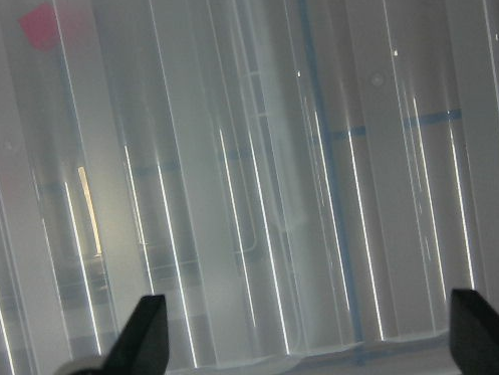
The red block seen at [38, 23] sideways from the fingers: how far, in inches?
Around 9.7in to the left.
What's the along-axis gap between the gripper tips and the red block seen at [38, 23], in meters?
0.325m.
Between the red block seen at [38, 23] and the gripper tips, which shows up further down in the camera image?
In the camera image, the gripper tips appear further down.
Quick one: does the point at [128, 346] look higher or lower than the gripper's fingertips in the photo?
The point at [128, 346] is lower in the photo.
